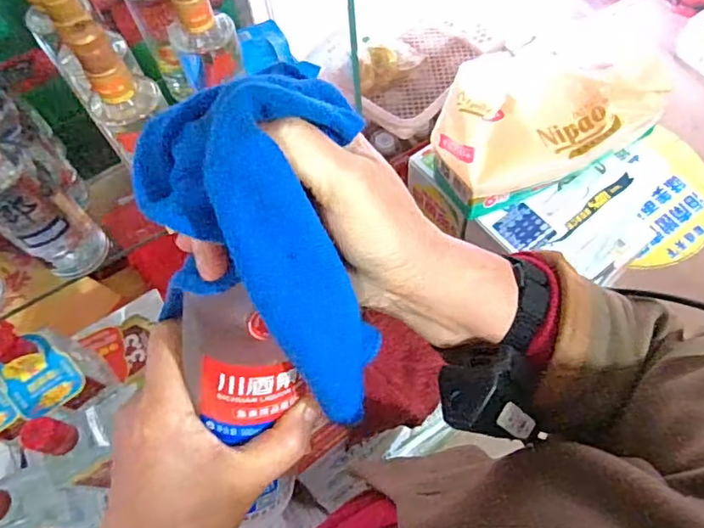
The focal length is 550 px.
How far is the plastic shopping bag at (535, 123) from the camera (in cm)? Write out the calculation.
Opposite edges: (430, 142), (669, 80)
True size: about 31.0 cm
Size in the image = sqrt((669 - 430)^2 + (142 - 80)^2) = 247 px
Depth = focal length * true size / size in the image = 550 * 31.0 / 247 = 69.0 cm
